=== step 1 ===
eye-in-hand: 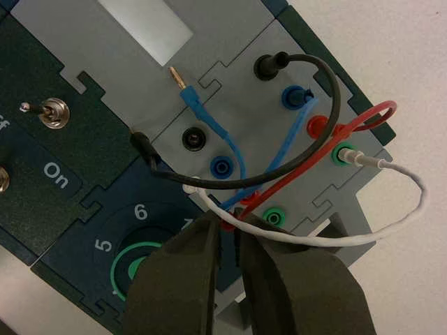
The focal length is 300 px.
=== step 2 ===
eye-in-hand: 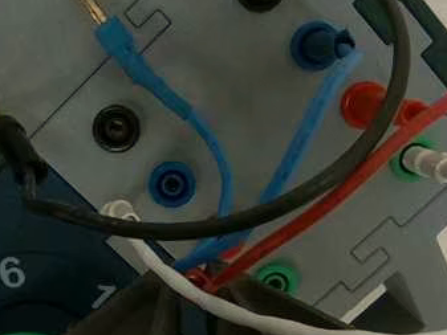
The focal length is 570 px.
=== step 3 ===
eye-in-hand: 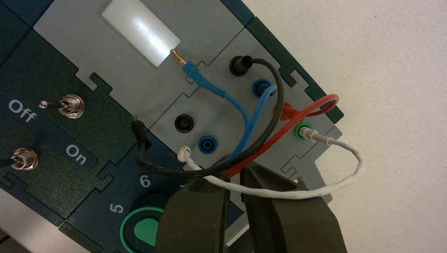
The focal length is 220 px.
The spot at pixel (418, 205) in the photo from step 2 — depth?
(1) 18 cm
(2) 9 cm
1
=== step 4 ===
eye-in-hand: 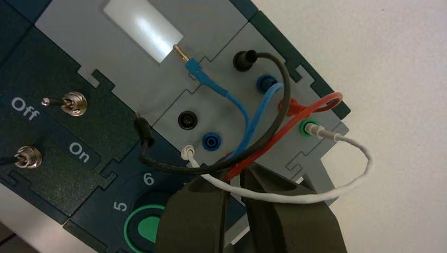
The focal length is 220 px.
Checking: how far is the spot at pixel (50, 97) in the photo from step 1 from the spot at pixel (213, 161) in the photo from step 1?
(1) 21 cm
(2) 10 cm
2
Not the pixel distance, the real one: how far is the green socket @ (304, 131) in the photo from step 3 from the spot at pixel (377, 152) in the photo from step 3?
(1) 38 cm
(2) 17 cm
2
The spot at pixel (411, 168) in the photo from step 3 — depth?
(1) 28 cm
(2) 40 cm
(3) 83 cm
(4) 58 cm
1
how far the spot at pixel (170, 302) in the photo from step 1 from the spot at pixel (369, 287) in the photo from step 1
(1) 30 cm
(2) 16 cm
1
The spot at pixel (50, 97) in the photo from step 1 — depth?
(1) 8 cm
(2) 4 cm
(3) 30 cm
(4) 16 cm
4
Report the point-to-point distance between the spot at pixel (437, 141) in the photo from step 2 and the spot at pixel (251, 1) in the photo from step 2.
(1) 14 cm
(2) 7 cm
2
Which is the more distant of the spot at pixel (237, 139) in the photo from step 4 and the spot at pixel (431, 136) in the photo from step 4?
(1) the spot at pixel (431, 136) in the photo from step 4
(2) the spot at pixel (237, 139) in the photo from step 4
1
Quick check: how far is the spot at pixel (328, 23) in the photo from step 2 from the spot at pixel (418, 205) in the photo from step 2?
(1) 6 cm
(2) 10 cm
1
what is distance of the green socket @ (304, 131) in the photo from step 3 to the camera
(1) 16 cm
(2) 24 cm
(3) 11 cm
1
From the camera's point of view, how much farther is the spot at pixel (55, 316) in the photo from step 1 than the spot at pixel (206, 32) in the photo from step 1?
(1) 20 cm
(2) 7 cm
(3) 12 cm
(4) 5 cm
3
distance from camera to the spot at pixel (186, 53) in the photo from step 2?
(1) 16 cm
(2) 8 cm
1
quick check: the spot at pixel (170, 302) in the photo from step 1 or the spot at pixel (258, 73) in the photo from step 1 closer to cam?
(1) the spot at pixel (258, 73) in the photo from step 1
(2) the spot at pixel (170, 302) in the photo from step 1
2
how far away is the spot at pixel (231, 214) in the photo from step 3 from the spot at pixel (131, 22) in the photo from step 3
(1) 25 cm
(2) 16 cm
2
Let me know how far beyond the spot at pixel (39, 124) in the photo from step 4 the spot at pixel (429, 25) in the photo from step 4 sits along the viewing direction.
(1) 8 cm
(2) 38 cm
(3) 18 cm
1
